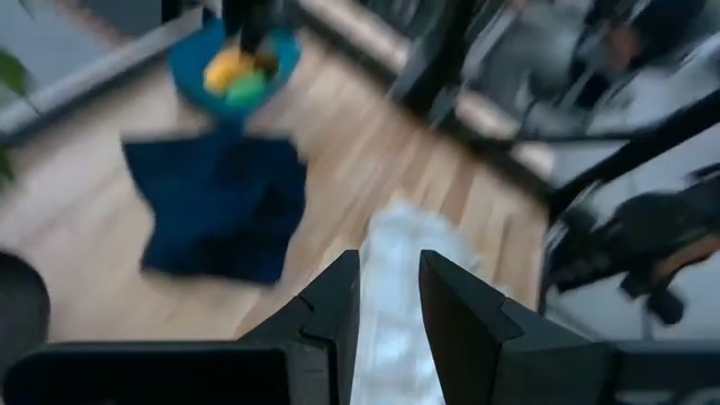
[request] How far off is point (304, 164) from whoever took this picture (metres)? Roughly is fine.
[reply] 0.55
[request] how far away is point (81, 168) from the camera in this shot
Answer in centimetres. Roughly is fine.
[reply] 43
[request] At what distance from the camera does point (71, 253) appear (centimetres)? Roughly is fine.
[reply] 39
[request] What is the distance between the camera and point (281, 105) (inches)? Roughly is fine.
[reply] 24
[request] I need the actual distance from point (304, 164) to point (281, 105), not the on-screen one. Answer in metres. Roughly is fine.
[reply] 0.13
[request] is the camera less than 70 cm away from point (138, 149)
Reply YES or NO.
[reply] YES.
